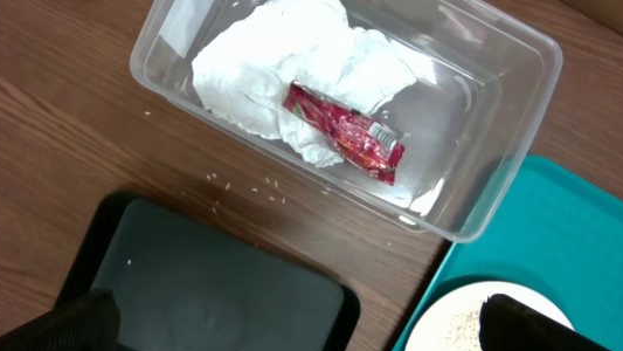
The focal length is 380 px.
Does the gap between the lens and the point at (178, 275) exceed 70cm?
no
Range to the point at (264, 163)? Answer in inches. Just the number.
15.9
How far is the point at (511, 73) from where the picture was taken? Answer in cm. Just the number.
37.3
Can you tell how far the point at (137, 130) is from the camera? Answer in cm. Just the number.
39.9
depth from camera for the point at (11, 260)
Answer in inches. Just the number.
15.3
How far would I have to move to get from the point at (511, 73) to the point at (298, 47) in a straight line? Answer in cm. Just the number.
21.0
